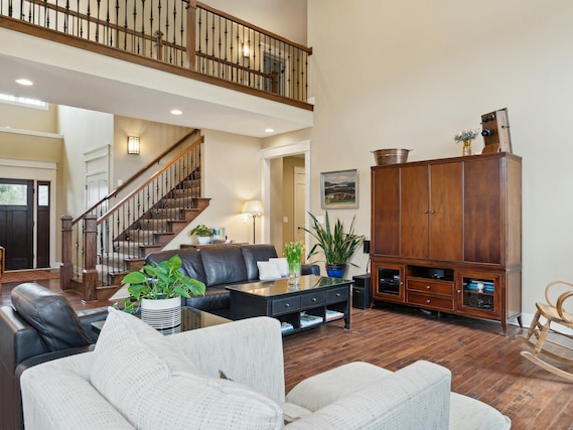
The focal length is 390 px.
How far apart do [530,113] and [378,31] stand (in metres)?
2.58

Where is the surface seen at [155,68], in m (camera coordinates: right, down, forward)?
(-1.58, -1.76, 4.74)

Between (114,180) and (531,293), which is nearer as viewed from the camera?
(531,293)

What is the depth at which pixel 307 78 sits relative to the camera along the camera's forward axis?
694 cm

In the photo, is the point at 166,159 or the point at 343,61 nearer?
the point at 343,61

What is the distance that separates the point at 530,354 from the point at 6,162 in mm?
10370

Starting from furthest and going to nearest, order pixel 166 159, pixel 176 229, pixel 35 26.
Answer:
1. pixel 166 159
2. pixel 176 229
3. pixel 35 26

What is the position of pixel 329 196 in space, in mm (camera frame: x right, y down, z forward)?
(724, -303, 6566)

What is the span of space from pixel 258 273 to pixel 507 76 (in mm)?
3826

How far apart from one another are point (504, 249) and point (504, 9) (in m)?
2.86

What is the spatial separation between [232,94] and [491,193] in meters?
3.58

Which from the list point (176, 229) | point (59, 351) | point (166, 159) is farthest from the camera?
point (166, 159)

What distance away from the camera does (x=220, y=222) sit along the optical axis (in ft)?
23.8

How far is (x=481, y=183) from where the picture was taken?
4241mm

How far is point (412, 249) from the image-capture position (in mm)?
4842

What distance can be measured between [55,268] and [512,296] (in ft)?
31.4

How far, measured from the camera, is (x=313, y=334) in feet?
13.3

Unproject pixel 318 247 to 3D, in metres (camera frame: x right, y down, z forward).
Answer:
(0.55, 0.55, 6.72)

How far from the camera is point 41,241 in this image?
9389 millimetres

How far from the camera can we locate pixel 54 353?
6.14 ft

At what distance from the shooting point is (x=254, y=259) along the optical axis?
5100mm

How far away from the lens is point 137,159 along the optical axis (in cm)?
779

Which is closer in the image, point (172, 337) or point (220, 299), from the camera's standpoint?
point (172, 337)
